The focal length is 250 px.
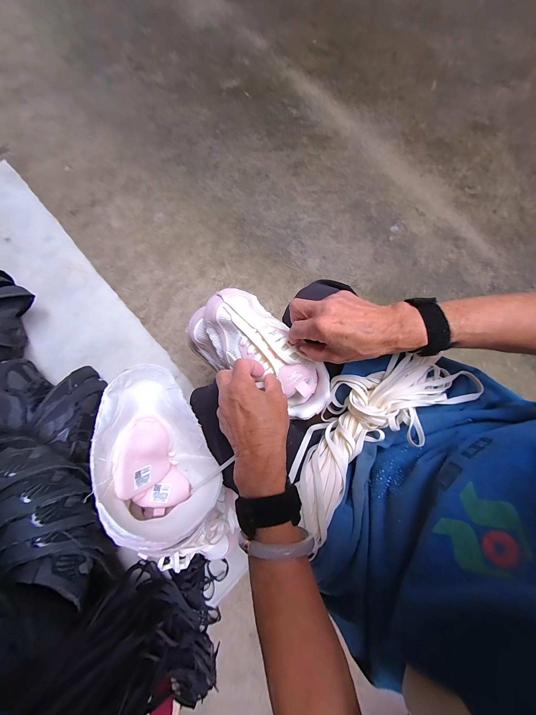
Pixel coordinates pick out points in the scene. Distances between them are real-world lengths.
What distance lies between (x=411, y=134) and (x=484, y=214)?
0.471 metres

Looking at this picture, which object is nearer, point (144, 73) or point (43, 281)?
point (43, 281)

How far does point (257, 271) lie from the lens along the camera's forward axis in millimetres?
864

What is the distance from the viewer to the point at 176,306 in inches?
32.44

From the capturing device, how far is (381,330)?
261 millimetres

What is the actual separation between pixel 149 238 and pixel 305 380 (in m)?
0.866

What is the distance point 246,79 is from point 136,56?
53.4 centimetres

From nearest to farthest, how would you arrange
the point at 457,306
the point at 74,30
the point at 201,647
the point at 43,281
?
1. the point at 457,306
2. the point at 201,647
3. the point at 43,281
4. the point at 74,30

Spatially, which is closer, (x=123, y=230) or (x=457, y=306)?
(x=457, y=306)

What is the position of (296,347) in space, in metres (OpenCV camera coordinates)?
(0.038, -0.014, 0.337)

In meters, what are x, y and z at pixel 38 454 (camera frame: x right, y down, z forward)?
(-0.450, 0.190, 0.501)

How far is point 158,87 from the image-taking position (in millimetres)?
1135

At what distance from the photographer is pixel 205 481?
0.367 metres

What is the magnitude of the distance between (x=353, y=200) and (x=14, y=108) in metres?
1.533

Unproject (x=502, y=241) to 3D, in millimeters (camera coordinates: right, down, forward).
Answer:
(864, -430, 930)

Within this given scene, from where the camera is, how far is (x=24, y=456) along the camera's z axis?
1.605 ft

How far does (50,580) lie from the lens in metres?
0.433

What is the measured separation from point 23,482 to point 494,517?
694mm

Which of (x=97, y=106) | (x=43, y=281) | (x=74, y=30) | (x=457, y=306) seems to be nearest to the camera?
(x=457, y=306)

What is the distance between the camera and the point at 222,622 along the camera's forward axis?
0.616 m

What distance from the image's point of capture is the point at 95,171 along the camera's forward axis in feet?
3.226

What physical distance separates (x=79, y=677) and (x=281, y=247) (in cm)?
104.1

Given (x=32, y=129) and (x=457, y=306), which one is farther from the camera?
(x=32, y=129)
